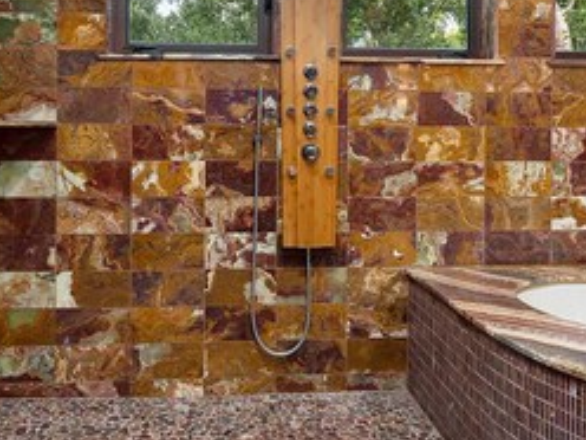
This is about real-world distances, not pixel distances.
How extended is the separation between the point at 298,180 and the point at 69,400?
114cm

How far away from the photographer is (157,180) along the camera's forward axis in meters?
2.43

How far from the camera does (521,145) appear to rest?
2.59 meters

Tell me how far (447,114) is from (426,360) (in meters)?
0.89

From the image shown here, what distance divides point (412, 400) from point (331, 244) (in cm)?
63

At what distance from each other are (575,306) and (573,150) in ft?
2.00

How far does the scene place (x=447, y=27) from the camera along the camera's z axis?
2638mm

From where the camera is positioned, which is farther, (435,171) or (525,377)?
(435,171)

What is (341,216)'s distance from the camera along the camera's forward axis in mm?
2533

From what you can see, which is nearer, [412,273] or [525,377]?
[525,377]

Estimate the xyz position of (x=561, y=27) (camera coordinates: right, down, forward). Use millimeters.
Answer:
(1086, -789, 2677)

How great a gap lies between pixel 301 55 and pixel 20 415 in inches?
62.2

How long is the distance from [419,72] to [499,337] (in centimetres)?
108

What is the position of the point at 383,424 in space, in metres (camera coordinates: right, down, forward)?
(0.30, 0.66, 2.35)

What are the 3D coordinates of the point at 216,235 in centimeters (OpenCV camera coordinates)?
(-29, 5, 249)

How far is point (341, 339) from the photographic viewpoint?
8.52 feet

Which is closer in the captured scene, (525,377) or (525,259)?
(525,377)

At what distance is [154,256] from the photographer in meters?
2.48

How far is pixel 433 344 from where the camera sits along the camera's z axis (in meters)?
2.34

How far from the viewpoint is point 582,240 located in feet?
8.77

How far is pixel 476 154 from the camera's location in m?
2.57
